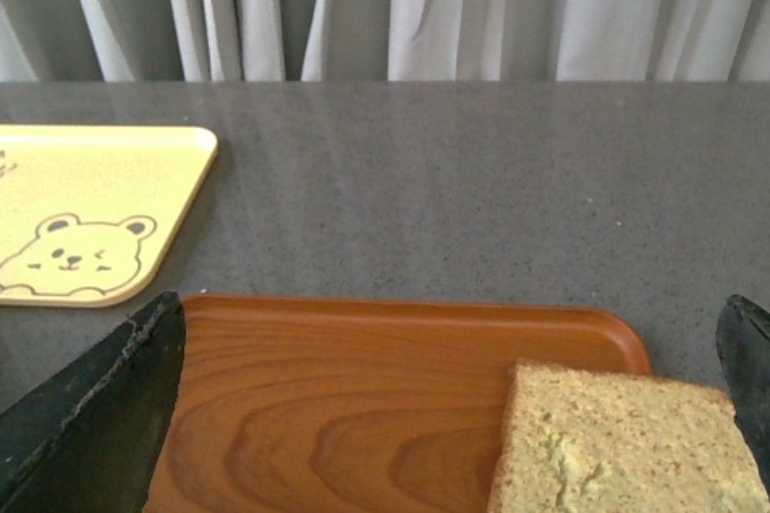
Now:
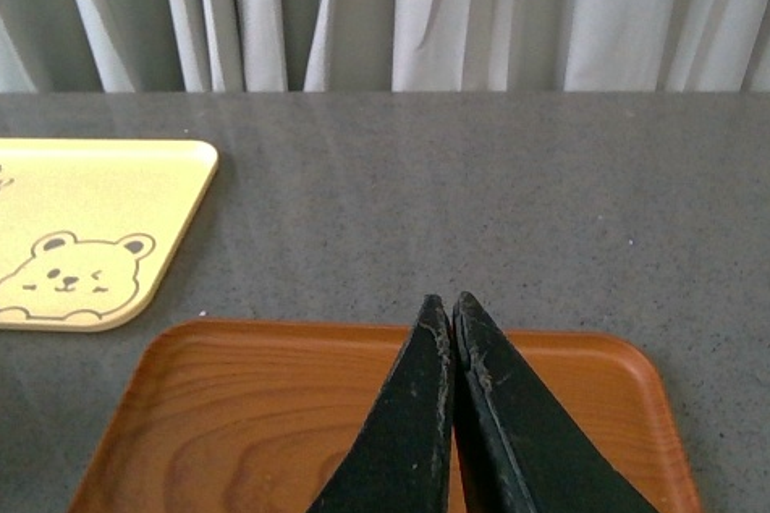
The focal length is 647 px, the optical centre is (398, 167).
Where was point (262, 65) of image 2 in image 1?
[261, 55]
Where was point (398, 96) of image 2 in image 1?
[394, 85]
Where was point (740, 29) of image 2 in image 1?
[727, 20]
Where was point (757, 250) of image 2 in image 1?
[741, 230]
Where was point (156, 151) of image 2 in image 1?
[156, 137]
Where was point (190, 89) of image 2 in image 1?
[189, 79]
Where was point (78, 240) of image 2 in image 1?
[81, 221]
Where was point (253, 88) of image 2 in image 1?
[251, 77]
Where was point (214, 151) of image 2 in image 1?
[213, 137]
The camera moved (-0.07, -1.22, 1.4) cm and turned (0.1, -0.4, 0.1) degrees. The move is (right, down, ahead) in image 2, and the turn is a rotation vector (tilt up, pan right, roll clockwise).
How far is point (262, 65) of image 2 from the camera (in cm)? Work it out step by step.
In image 1: (261, 55)
Lens distortion: small
Without the rotation = (261, 55) rotated by (-0.1, 0.4, -0.1) degrees = (266, 57)
Parallax in y = 57 − 65 = -8 px, too small to triangulate
Depth ≈ 68.3 cm
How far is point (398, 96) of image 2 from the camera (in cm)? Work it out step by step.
In image 1: (394, 85)
Lens distortion: small
Without the rotation = (394, 85) rotated by (-0.1, 0.4, -0.1) degrees = (398, 86)
Parallax in y = 86 − 96 = -10 px
Pixels from centre = 86 − 167 = -81 px
Depth = (focal length × move down − pixels from centre × move ahead) / parallax = (647 × (-1.22) − (-81) × 1.4) / (-10) = (-789.34 − (-113.4)) / (-10) = -675.94 / (-10) = 67.6 cm
